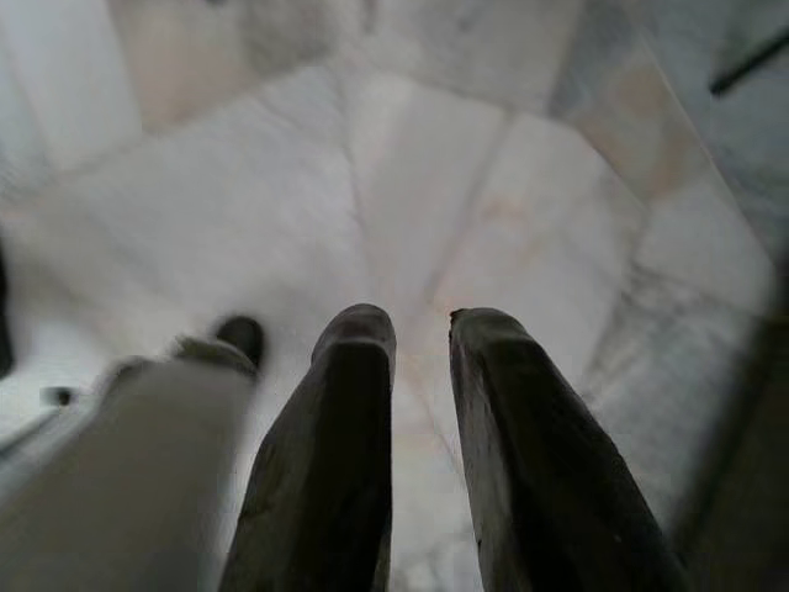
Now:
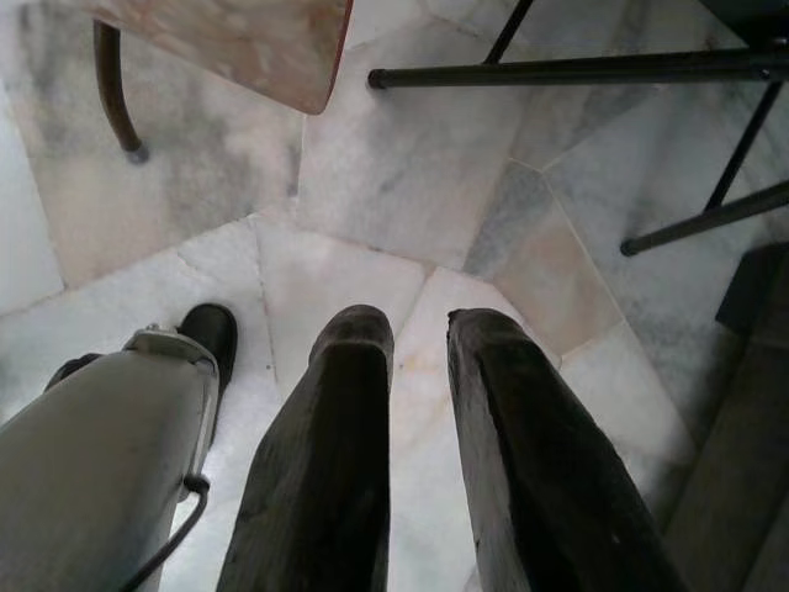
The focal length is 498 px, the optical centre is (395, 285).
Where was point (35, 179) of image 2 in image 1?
[112, 21]
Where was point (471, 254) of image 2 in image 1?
[553, 96]
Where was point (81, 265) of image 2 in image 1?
[162, 112]
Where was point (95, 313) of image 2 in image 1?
[177, 162]
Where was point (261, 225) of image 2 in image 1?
[340, 66]
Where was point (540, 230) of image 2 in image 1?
[624, 69]
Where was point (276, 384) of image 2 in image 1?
[360, 233]
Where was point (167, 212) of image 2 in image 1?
[244, 54]
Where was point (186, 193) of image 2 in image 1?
[263, 33]
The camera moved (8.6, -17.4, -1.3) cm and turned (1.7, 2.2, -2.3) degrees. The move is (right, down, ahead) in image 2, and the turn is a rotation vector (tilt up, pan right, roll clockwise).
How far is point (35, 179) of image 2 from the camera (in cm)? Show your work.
Same point in image 1: (112, 21)
Lens distortion: small
With the camera's turn undone = (112, 21) rotated by (-1.7, -2.2, 2.3) degrees = (102, 22)
Disparity in y = 22 - 179 = -157 px
Pixels from centre = 22 - 285 = -263 px
Depth = (focal length * move down - pixels from centre * move ahead) / disparity = (498 * (-17.4) - (-263) * (-1.3)) / (-157) = (-8665.2 - 341.9) / (-157) = -9007.1 / (-157) = 57.4 cm
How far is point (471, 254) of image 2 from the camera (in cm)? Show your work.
Same point in image 1: (553, 96)
Lens distortion: small
With the camera's turn undone = (553, 96) rotated by (-1.7, -2.2, 2.3) degrees = (538, 121)
Disparity in y = 121 - 254 = -133 px
Pixels from centre = 121 - 285 = -164 px
Depth = (focal length * move down - pixels from centre * move ahead) / disparity = (498 * (-17.4) - (-164) * (-1.3)) / (-133) = (-8665.2 - 213.2) / (-133) = -8878.4 / (-133) = 66.8 cm
